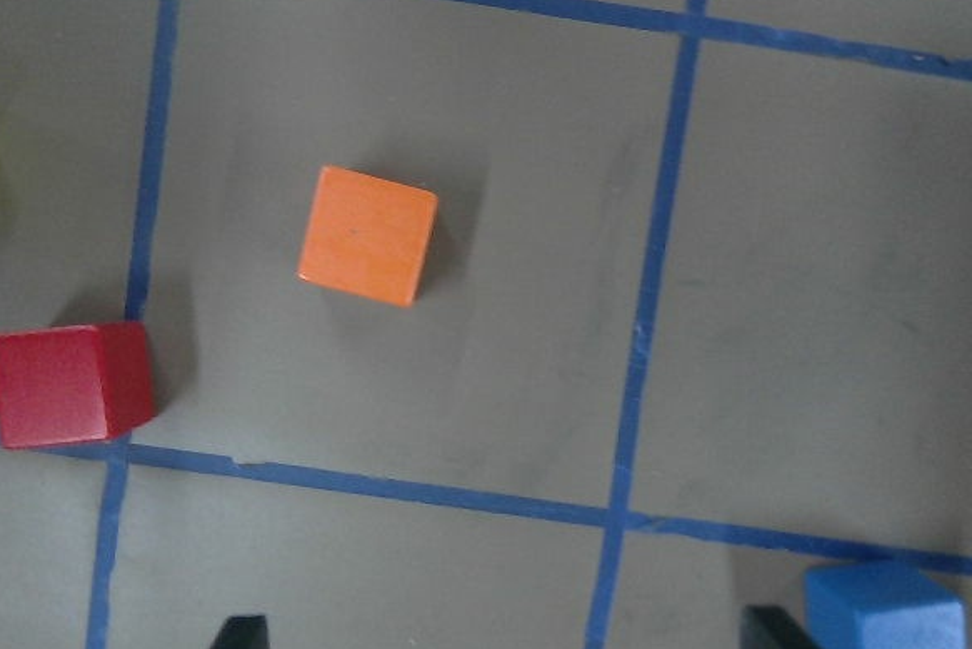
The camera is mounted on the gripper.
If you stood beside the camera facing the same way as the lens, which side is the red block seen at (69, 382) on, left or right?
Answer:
Left.
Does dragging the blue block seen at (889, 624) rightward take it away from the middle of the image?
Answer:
Yes.
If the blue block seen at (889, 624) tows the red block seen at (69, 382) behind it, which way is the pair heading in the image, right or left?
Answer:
Right.
